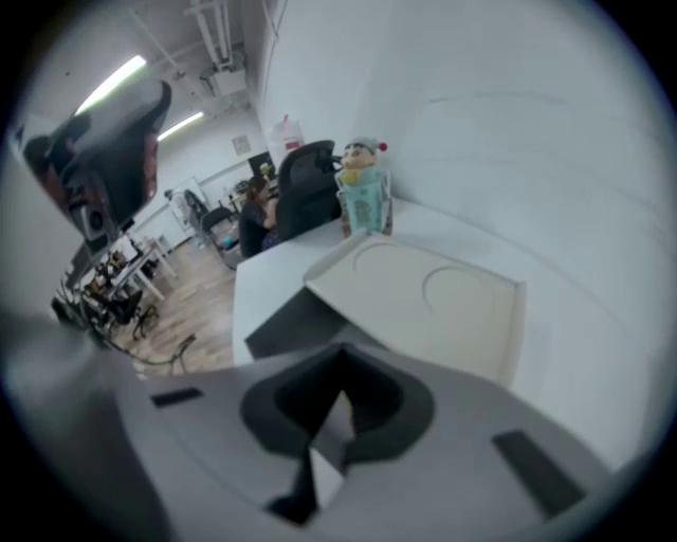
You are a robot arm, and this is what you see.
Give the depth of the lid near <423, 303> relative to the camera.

Around 14.6 centimetres.

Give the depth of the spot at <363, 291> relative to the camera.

Around 17.7 centimetres.

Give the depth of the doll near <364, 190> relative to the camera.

Around 26.6 centimetres.

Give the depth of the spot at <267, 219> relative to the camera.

Around 122.9 centimetres.

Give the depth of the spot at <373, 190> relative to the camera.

Around 26.6 centimetres.

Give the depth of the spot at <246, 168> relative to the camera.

Around 385.1 centimetres.

